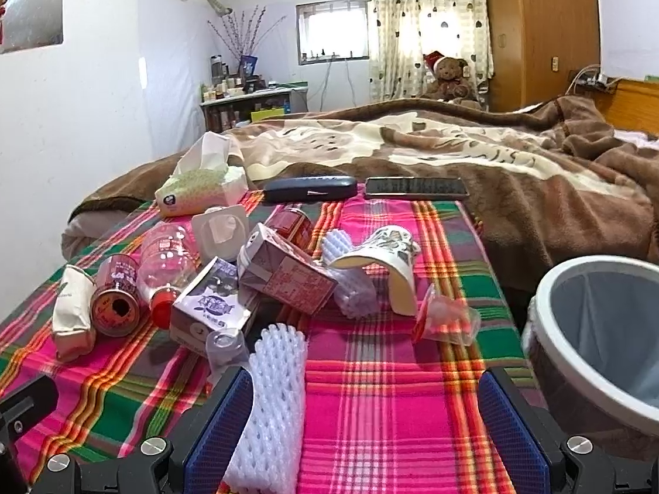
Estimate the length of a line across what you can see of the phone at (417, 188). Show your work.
Actual span ≈ 15.8 cm
Edge pixels: (364, 187), (466, 189)
Span in the image = √((466 − 364)² + (189 − 187)²) = 102 px
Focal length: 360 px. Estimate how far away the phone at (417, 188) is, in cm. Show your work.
Distance = focal length × actual span / span in the image = 360 × 15.8 / 102 = 55.8 cm
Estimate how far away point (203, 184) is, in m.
0.51
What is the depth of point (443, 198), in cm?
51.7
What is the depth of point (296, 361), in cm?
21.0
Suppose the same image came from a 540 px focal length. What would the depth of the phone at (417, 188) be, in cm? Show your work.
Distance = focal length × actual span / span in the image = 540 × 15.8 / 102 = 83.6 cm
